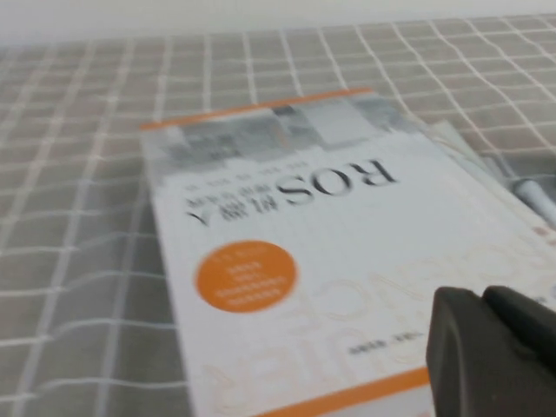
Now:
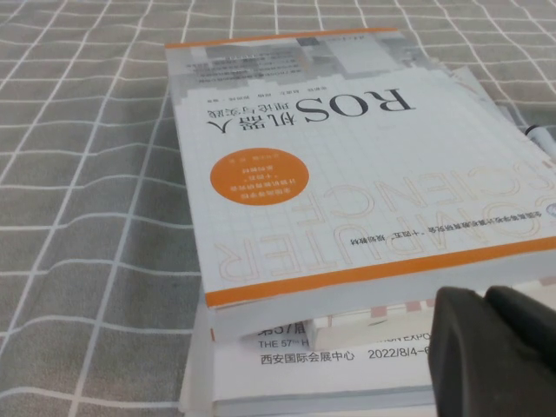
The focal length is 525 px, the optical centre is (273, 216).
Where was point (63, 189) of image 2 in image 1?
[45, 293]
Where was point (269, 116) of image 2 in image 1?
[251, 202]
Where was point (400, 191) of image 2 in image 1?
[395, 282]
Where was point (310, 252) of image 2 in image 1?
[307, 367]
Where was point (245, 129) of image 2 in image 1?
[227, 218]
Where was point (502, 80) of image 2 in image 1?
[484, 127]
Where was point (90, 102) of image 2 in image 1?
[68, 188]
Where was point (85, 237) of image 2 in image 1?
[69, 350]
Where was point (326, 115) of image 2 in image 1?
[309, 196]
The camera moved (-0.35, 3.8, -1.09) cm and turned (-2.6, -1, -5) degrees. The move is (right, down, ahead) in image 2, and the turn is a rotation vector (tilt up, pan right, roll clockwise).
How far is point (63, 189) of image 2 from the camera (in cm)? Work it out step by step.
Match in image 1: (45, 293)
Lens distortion: small
With the camera's turn undone = (45, 293) rotated by (2.6, 1, 5) degrees = (52, 249)
Disparity in y = 249 - 189 = 60 px
Pixels from centre = 249 - 216 = 33 px
Depth = (focal length * move down - pixels from centre * move ahead) / disparity = (525 * 3.8 - 33 * (-1.09)) / 60 = (1995 - (-35.97)) / 60 = 2030.97 / 60 = 33.8 cm
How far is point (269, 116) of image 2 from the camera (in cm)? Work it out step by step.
Match in image 1: (251, 202)
Lens distortion: small
With the camera's turn undone = (251, 202) rotated by (2.6, 1, 5) degrees = (262, 177)
Disparity in y = 177 - 116 = 61 px
Pixels from centre = 177 - 216 = -39 px
Depth = (focal length * move down - pixels from centre * move ahead) / disparity = (525 * 3.8 - (-39) * (-1.09)) / 61 = (1995 - 42.51) / 61 = 1952.49 / 61 = 32.0 cm
